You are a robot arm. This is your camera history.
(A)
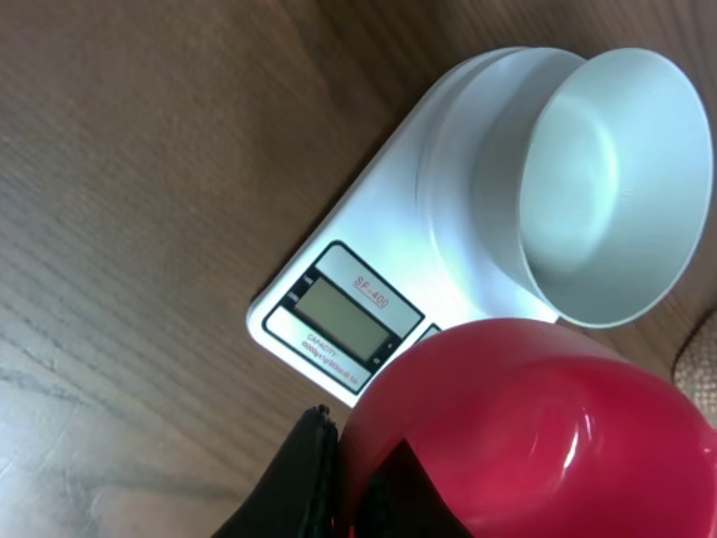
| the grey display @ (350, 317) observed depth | 24cm |
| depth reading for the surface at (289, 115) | 23cm |
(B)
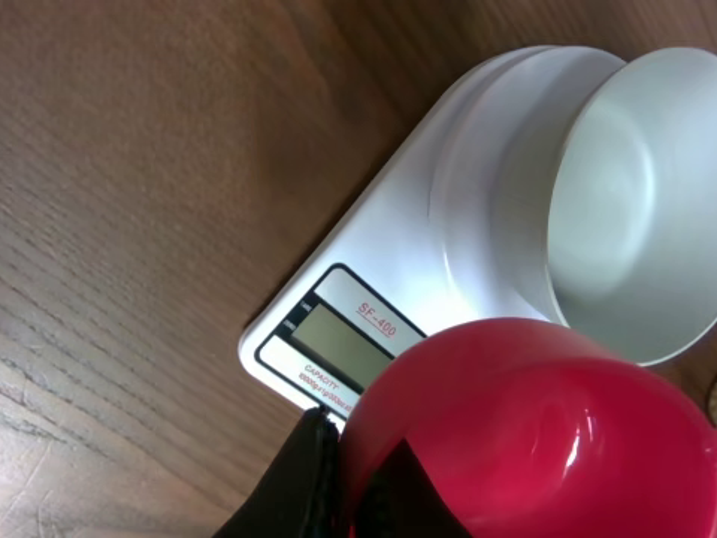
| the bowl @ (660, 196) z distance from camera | 23cm |
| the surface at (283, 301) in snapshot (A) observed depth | 23cm |
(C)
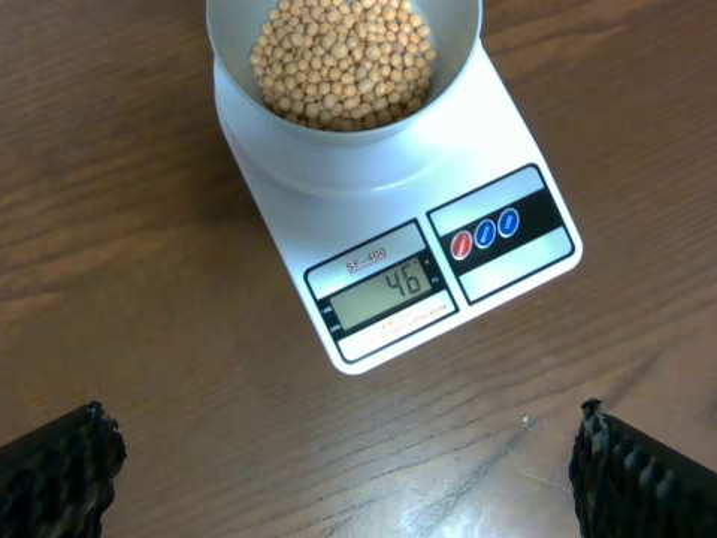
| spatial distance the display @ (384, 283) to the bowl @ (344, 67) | 11cm |
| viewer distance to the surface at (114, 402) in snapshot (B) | 20cm |
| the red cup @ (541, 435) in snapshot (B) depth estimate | 10cm |
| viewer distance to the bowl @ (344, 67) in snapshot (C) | 24cm |
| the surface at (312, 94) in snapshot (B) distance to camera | 21cm |
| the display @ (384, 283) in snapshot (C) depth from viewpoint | 26cm |
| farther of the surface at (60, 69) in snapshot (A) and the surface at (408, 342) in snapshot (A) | The surface at (408, 342) in snapshot (A) |
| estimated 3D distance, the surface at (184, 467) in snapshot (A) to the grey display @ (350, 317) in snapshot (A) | 11cm |
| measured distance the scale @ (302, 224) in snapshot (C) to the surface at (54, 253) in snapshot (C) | 15cm |
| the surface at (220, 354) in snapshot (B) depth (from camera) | 21cm |
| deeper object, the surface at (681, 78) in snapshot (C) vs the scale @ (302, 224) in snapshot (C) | The surface at (681, 78) in snapshot (C) |
